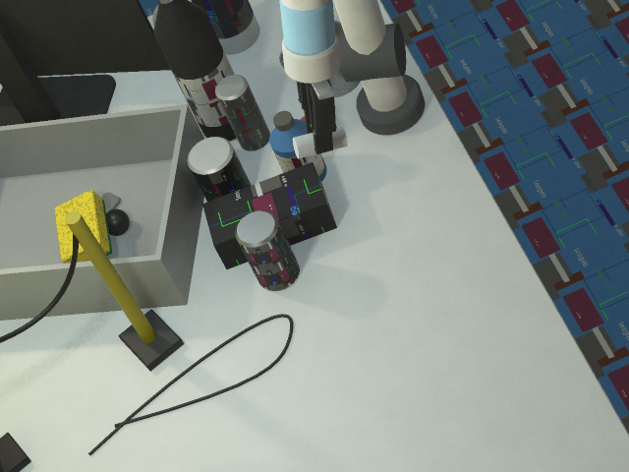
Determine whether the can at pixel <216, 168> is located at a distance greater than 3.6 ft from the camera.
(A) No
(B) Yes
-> (B) Yes
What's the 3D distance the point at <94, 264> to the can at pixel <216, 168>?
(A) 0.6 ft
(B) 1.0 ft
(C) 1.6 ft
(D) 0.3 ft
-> (B) 1.0 ft
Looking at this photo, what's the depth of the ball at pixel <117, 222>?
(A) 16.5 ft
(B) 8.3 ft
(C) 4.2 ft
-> (B) 8.3 ft
